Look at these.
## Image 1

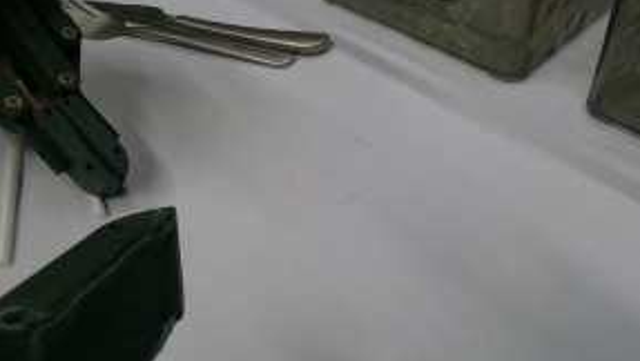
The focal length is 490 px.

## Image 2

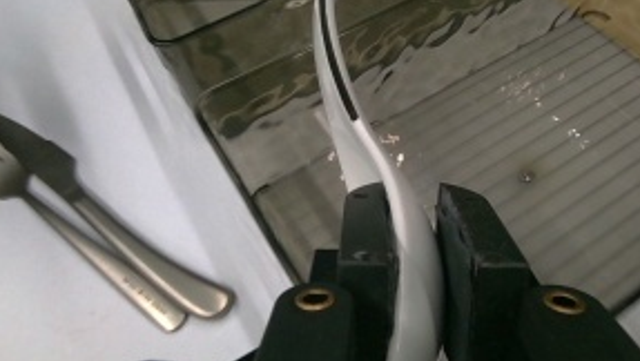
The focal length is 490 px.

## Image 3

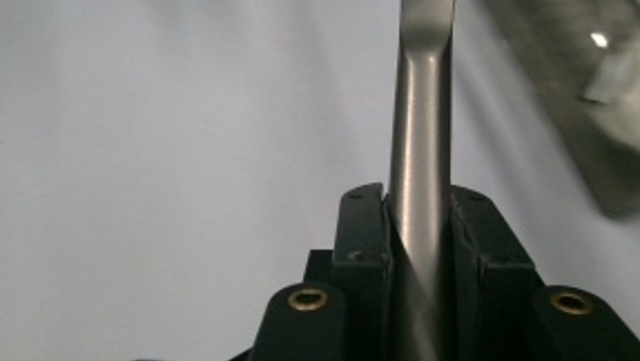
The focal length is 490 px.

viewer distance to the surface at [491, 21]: 228 mm
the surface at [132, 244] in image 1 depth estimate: 73 mm
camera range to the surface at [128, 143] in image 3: 216 mm
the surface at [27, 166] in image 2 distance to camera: 290 mm
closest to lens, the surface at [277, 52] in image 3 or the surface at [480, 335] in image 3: the surface at [480, 335] in image 3
